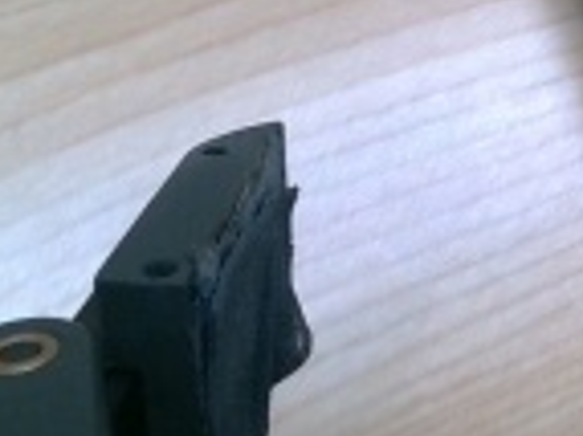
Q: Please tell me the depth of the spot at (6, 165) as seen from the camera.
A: 15 centimetres.
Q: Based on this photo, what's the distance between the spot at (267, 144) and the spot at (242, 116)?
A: 6 centimetres.
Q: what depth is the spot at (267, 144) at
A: 10 centimetres.
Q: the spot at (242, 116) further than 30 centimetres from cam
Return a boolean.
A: False
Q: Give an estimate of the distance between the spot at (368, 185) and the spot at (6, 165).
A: 6 centimetres.
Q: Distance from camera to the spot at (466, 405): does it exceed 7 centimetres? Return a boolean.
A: True
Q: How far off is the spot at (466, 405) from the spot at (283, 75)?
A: 7 centimetres.
